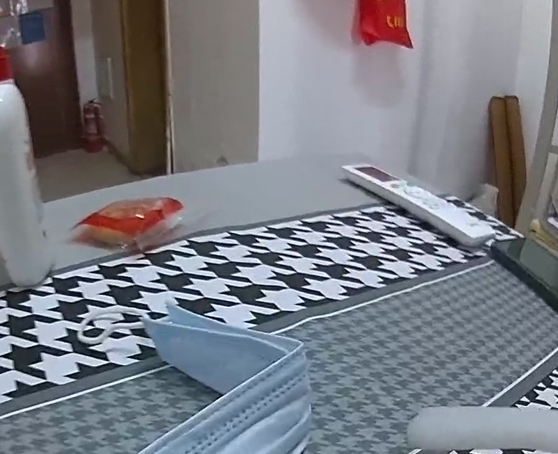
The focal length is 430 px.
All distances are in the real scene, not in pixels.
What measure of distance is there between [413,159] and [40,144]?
3002 millimetres

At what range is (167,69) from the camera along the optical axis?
1.940 meters

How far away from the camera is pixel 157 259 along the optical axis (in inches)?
12.06

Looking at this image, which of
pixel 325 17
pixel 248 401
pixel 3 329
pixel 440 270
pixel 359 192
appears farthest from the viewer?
pixel 325 17

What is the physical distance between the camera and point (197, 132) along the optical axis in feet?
5.908

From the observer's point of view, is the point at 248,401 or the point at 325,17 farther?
the point at 325,17

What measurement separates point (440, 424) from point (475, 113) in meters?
2.137

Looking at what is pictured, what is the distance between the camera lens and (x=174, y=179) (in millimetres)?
468

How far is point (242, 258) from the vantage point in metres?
0.316

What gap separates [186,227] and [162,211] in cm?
3.4

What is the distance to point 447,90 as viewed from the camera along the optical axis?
1.777 m

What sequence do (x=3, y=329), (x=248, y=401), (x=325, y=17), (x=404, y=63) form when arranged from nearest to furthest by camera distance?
(x=248, y=401) → (x=3, y=329) → (x=325, y=17) → (x=404, y=63)

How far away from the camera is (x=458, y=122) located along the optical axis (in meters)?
1.898

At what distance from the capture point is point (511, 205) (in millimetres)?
2112

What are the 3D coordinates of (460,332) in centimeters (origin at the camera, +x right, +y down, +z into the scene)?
(12.3, 6.2, 26.1)

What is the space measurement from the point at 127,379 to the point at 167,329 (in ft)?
0.122

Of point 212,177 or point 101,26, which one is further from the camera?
point 101,26

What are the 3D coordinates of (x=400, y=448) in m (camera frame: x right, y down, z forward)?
(0.061, 0.097, 0.174)

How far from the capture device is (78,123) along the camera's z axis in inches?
134.34

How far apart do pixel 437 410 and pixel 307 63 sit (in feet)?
4.503

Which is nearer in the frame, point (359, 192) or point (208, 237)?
point (208, 237)

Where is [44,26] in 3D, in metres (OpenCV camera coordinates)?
(-1.776, -1.818, 2.934)

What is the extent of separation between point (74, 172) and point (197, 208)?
287.6cm
